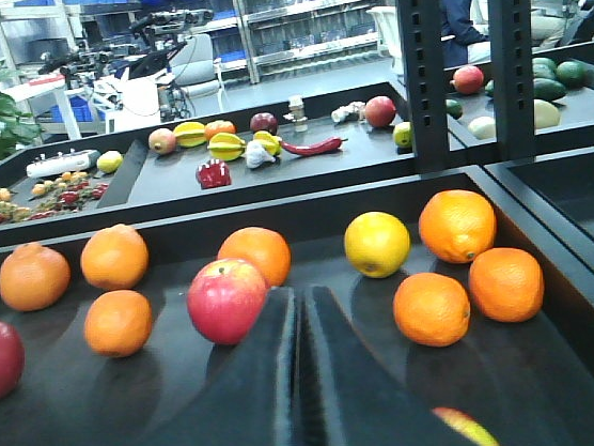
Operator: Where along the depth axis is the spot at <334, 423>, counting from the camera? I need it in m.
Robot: The depth is 0.069 m.
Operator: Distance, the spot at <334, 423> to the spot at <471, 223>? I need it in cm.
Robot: 61.2 cm or so.
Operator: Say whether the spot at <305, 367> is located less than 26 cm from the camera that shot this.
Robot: Yes
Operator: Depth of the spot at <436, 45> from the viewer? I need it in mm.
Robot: Roughly 760 mm.
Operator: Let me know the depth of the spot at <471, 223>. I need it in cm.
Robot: The depth is 64.5 cm.
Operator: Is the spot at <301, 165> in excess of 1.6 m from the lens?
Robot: No
